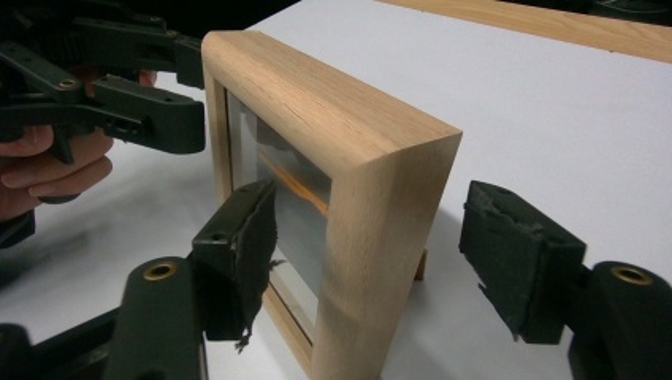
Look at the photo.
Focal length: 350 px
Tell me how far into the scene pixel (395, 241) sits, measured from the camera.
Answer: Somewhere near 9.6 cm.
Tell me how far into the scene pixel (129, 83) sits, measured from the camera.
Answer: Somewhere near 13.1 cm.
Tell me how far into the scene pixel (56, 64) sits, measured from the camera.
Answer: Somewhere near 17.2 cm.
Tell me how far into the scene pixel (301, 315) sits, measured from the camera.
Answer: Somewhere near 14.5 cm.
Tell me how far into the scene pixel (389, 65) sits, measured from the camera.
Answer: Somewhere near 33.5 cm.
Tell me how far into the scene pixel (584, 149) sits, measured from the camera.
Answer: Somewhere near 21.5 cm.
